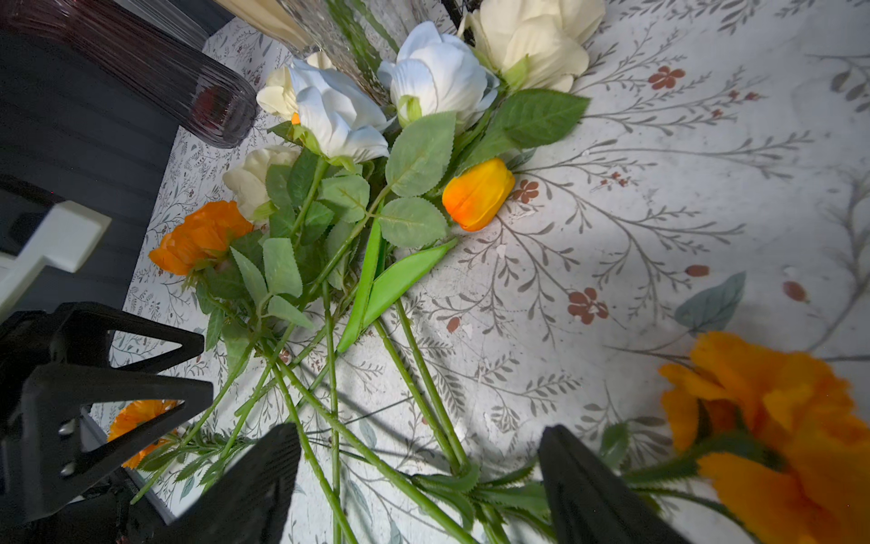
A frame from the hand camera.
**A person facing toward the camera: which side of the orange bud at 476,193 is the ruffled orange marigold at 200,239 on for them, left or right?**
Right.

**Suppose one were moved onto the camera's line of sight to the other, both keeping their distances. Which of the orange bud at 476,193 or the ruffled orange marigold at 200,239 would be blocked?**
The ruffled orange marigold.

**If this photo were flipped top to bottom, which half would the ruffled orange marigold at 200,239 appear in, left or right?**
Left.

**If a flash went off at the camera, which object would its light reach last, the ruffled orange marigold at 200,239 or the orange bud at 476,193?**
The ruffled orange marigold.

